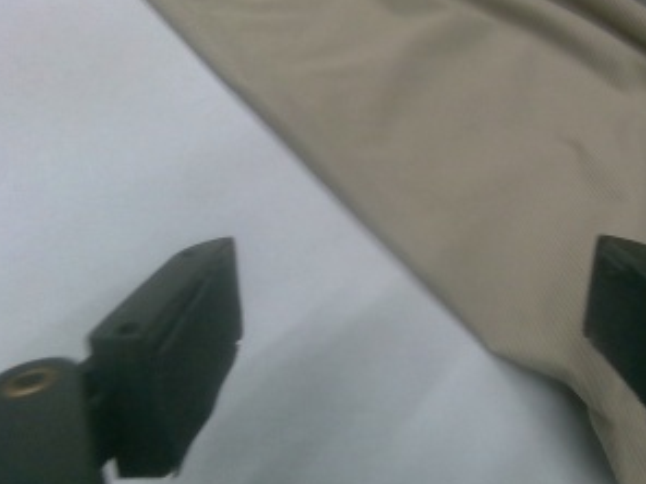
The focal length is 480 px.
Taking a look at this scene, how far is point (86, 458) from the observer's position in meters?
0.050

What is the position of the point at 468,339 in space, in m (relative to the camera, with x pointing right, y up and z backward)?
(0.043, -0.029, -0.138)

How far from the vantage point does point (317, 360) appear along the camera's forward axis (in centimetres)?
13.4

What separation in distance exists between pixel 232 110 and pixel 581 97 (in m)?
0.139

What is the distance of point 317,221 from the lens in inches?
6.09

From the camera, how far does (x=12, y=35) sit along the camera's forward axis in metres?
0.190

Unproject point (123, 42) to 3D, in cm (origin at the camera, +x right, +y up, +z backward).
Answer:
(-7.7, 7.8, -19.1)

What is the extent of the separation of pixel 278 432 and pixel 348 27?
0.524ft

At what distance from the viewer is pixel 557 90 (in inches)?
7.29

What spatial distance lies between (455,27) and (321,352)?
0.501ft

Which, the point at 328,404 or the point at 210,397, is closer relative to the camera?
the point at 210,397

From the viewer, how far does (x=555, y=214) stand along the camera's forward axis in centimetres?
15.7

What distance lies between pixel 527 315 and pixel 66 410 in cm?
12.4

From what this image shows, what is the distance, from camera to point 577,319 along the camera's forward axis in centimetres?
13.9

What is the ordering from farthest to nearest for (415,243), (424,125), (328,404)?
1. (424,125)
2. (415,243)
3. (328,404)

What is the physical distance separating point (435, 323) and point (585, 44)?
15.1 centimetres

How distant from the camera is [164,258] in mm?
148

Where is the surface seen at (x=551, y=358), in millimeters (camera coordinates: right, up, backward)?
(67, -34, -133)

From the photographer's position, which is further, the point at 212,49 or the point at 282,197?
the point at 212,49

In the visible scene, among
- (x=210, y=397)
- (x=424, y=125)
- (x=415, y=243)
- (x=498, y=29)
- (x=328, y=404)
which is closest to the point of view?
(x=210, y=397)

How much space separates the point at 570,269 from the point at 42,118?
0.610ft

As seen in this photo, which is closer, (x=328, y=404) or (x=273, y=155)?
(x=328, y=404)

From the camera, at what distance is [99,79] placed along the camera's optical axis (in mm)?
181
